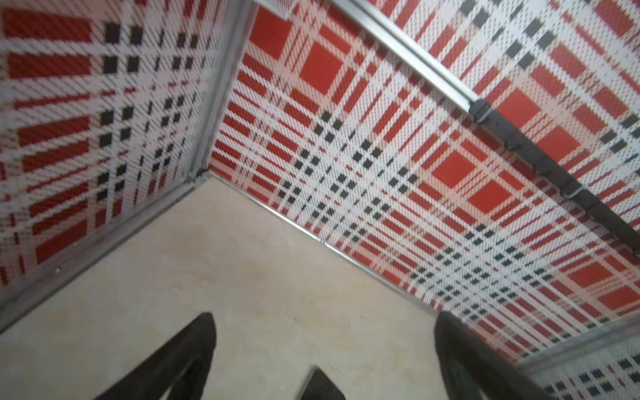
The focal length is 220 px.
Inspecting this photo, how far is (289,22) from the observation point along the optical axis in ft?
1.407

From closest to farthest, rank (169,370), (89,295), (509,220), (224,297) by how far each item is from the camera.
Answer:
(169,370)
(89,295)
(224,297)
(509,220)

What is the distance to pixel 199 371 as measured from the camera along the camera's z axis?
8.6cm

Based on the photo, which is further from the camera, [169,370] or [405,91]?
[405,91]

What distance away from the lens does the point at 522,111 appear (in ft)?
1.450

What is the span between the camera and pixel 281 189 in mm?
622

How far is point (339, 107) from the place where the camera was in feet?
1.619

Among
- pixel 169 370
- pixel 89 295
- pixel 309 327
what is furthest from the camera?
pixel 309 327

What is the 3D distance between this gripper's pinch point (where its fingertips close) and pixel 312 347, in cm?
37.7

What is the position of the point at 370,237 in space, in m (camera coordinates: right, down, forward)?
(0.133, 0.109, 0.662)

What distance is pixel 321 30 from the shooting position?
16.84 inches

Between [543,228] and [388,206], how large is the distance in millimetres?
373

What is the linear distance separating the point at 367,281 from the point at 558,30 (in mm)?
603

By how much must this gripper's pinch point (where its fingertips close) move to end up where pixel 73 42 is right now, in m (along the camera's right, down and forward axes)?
(-0.246, -0.194, 0.127)

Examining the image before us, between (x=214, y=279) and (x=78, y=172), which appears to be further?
(x=214, y=279)

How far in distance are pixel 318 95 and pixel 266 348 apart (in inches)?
18.14

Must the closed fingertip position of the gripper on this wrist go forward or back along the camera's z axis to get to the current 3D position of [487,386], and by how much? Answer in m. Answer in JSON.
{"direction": "back", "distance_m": 0.031}

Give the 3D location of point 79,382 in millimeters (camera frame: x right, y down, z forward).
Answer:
(-267, 187, 245)

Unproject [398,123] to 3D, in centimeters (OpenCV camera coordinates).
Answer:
(16.0, -15.2, 49.0)

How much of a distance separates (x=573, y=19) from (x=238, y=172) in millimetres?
720

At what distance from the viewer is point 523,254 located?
0.599 meters

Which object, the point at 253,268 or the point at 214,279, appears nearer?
the point at 214,279

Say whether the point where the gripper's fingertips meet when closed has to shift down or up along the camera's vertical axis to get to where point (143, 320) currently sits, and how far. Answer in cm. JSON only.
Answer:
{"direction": "down", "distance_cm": 10.6}

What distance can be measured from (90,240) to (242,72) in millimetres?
397

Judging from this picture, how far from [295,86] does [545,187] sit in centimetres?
59.4

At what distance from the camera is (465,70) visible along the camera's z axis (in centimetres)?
42.4

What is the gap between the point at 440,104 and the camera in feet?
1.504
